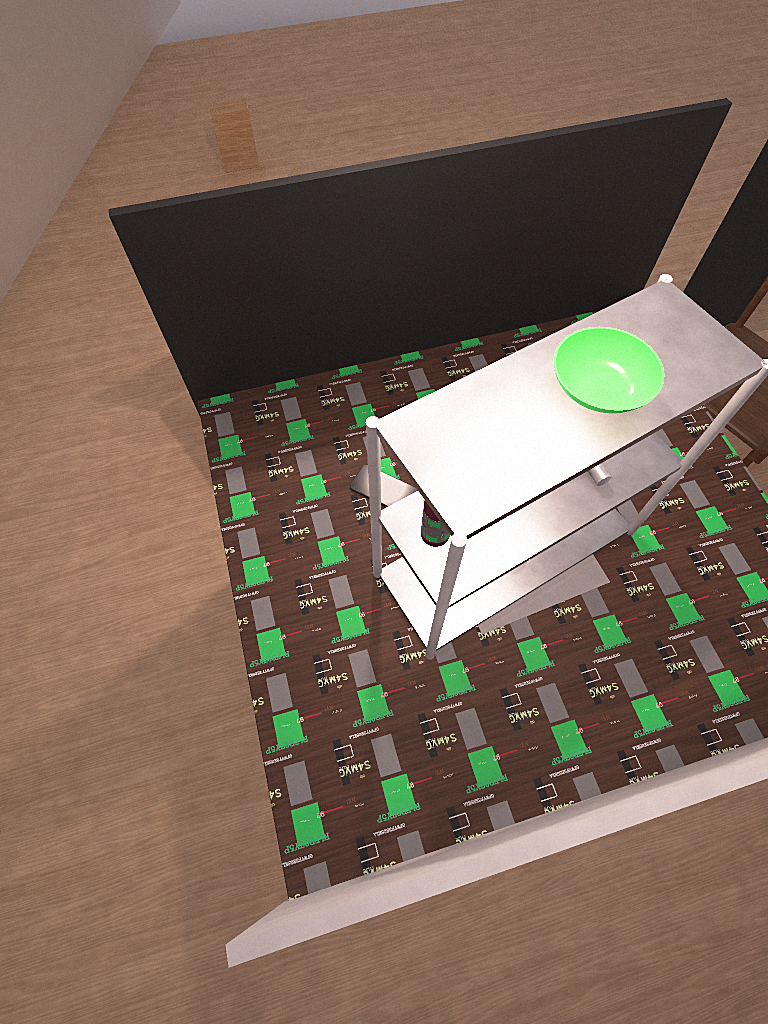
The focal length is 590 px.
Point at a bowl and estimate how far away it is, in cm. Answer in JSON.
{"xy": [608, 370], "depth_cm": 79.4}
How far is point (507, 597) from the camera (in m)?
1.173
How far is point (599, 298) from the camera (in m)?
1.522
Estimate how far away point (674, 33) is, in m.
4.117
